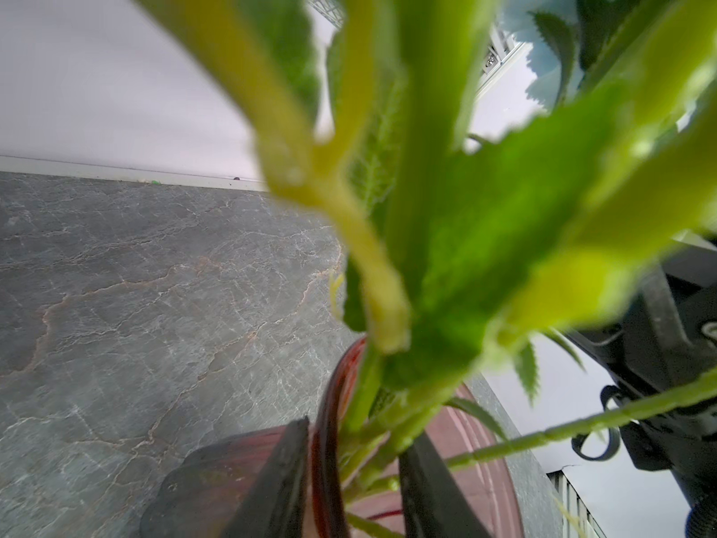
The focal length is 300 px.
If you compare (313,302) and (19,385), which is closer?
(19,385)

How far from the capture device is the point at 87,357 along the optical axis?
8.74 inches

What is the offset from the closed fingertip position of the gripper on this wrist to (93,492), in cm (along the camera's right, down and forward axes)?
(-16.9, 8.8, 9.4)

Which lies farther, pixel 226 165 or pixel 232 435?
pixel 226 165

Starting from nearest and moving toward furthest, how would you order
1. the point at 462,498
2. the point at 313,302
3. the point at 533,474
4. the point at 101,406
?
1. the point at 462,498
2. the point at 101,406
3. the point at 313,302
4. the point at 533,474

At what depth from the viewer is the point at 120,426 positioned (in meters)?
0.215

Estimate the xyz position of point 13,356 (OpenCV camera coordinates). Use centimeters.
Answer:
(-23.7, 5.6, 19.5)

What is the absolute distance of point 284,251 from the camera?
0.442 m

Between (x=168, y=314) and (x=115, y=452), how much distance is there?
0.362 ft

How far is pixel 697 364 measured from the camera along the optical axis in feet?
0.292

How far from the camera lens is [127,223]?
296mm

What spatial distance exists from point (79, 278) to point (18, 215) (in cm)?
6.8

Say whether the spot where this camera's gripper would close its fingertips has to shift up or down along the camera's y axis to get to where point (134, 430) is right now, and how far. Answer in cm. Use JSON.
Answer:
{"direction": "down", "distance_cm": 6.4}

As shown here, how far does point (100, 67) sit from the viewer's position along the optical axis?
0.918ft

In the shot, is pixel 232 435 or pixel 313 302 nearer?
pixel 232 435

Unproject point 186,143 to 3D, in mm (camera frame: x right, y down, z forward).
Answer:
(-240, -164, 406)

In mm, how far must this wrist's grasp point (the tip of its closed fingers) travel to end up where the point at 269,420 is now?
234

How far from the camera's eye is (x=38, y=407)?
0.192 metres

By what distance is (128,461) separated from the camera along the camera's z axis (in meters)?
0.208

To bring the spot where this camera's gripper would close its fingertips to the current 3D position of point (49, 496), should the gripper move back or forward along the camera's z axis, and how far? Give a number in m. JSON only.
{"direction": "forward", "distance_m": 0.081}

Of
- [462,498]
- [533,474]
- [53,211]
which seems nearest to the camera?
[462,498]

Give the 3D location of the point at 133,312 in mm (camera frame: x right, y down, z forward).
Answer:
(-201, 36, 259)

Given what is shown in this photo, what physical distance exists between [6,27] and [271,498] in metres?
0.376

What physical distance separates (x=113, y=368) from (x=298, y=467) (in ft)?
0.775

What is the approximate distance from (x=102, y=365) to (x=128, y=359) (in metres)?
0.017

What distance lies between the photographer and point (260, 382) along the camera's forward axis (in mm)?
309

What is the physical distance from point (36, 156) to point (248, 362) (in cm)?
29.9
